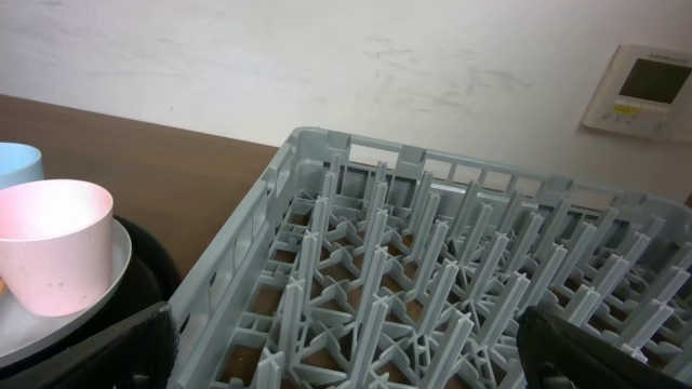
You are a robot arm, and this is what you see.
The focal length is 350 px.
Were the photo reflected across its vertical midline, where would the pink cup seen at column 56, row 211 end up, right or left?
Answer:
Right.
If the robot turned its wrist camera as little as possible so that the light-blue cup seen at column 20, row 156 just slipped out of view, would it turn right or left?
Answer:
Right.
